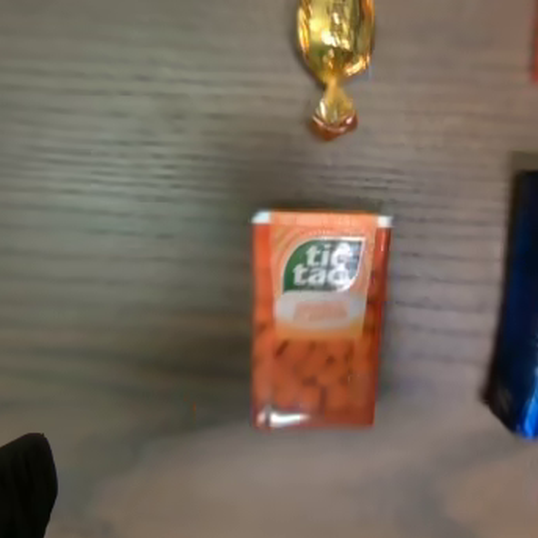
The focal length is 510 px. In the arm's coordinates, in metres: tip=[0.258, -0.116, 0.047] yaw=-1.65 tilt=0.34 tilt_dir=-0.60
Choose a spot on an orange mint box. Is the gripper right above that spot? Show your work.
Orange mint box: at (320, 320)
Going straight down, the gripper lands at: (273, 390)
Gap right in the picture ≈ 0.011 m
Gap up in the picture ≈ 0.020 m
Picture right, in the arm's axes = (cos(yaw), sin(yaw)) = (cos(-1.65), sin(-1.65)) = (-0.079, -0.997)
Picture up, in the arm's axes = (-sin(yaw), cos(yaw)) = (0.997, -0.079)
Move = gap right × picture right + gap up × picture up = 0.011 × (-0.079, -0.997) + 0.020 × (0.997, -0.079) = (0.019, -0.013) m
New position = tip + move = (0.258, -0.116) + (0.019, -0.013) = (0.277, -0.129) m
Distance to move = √(0.019² + (-0.013)²) = 0.023 m
Lined up (within 0.02 m)? 0.023 ≥ 0.02, so no
